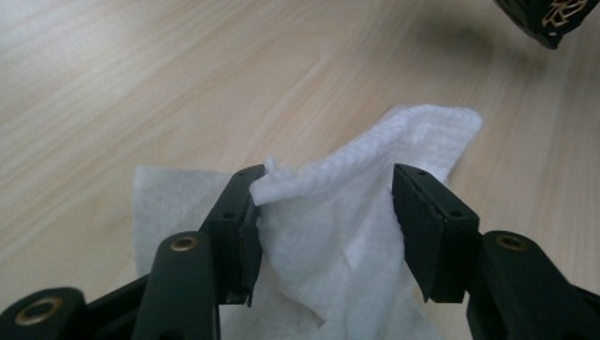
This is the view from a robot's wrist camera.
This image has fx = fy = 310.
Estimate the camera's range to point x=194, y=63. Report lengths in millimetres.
160 mm
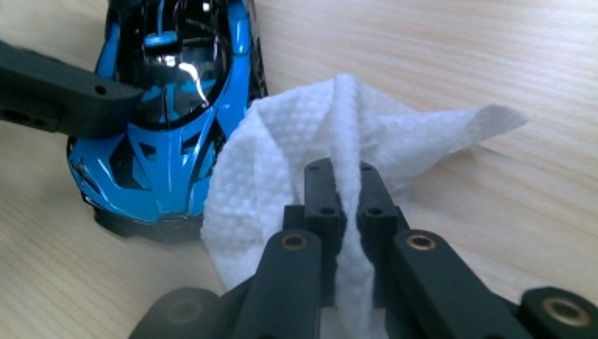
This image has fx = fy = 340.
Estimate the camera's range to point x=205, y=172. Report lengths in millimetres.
105 mm
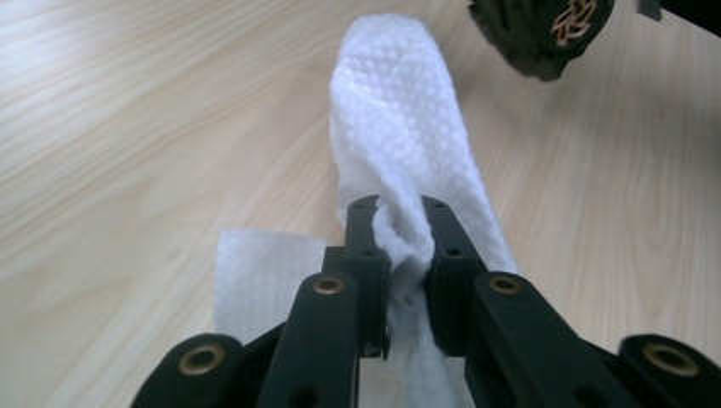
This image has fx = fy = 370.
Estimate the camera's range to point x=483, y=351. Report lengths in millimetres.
70 mm
